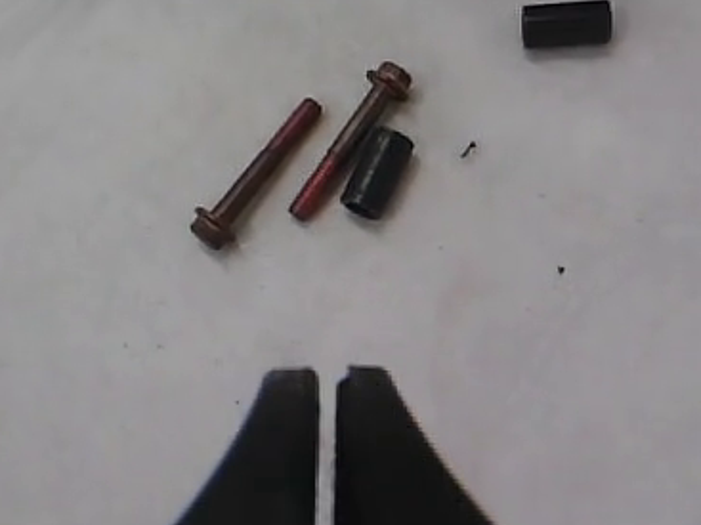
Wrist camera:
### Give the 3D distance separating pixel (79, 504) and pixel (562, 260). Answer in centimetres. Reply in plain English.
I'd say 20.1 cm.

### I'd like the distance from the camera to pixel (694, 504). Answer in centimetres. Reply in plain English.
I'd say 33.0 cm.

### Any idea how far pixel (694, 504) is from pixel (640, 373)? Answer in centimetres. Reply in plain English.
The distance is about 4.5 cm.

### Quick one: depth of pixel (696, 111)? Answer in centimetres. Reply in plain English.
Looks like 36.2 cm.

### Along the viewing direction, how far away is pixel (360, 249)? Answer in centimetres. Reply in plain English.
36.9 cm.

